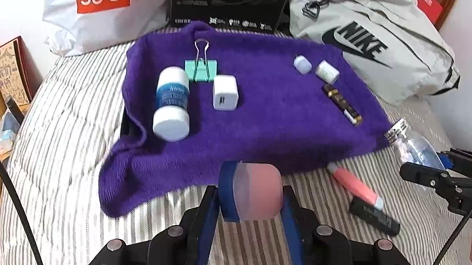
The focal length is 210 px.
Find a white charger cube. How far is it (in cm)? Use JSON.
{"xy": [225, 97], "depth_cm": 22.1}
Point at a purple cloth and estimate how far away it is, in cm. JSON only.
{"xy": [269, 120], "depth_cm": 24.1}
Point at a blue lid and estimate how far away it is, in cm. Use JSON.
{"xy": [228, 192], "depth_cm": 10.7}
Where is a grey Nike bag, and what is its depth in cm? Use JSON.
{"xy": [369, 39], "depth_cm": 29.7}
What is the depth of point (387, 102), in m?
0.353
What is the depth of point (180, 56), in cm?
26.7
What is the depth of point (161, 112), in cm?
17.6
